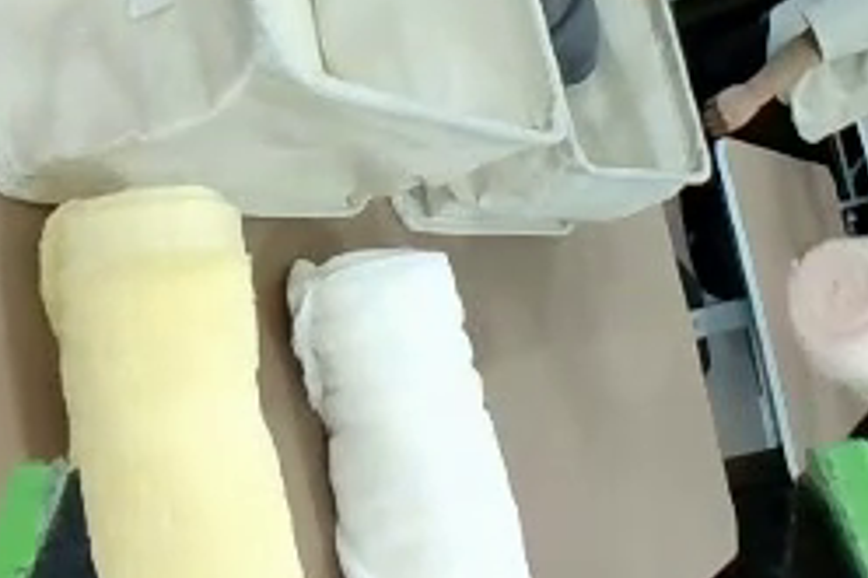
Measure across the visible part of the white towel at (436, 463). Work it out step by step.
Real size ≈ 7.9 cm
Edges: (334, 485), (499, 451)
Size in the image = sqrt((499 - 334)^2 + (485 - 451)^2) = 168 px
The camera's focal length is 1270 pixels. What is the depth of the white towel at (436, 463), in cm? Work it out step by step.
Distance from the camera = focal length * real size / size in the image = 1270 * 7.9 / 168 = 59.7 cm
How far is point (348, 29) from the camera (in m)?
0.696
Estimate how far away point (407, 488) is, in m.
0.564
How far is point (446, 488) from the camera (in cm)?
56.6
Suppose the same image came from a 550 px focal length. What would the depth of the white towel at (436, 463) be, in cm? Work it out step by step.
Distance from the camera = focal length * real size / size in the image = 550 * 7.9 / 168 = 25.9 cm
